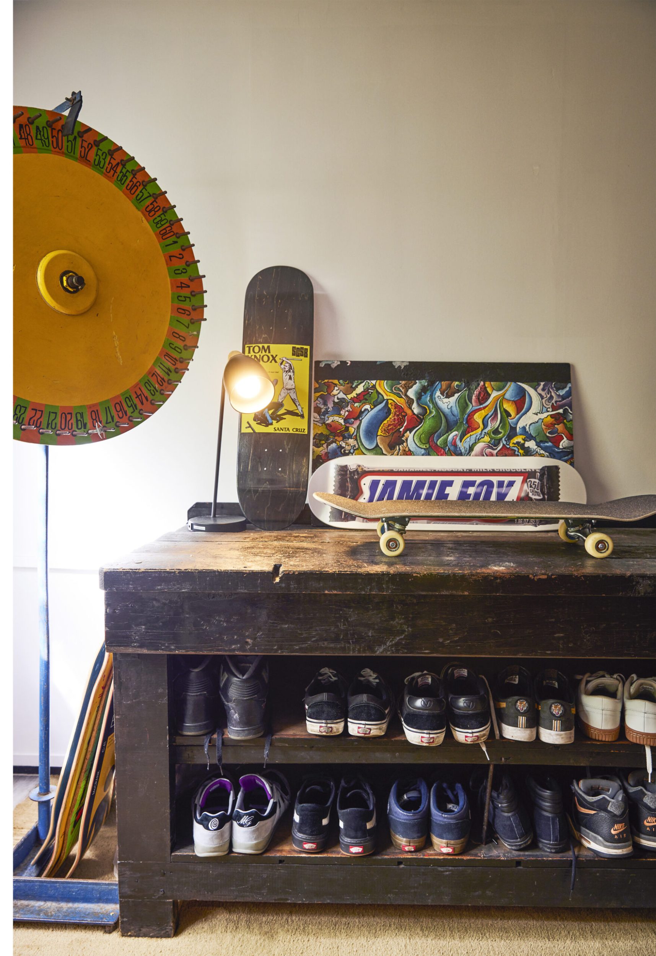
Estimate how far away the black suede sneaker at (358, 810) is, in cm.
130.4
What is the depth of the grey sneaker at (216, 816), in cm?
129.7
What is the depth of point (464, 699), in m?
1.290
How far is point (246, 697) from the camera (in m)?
1.312
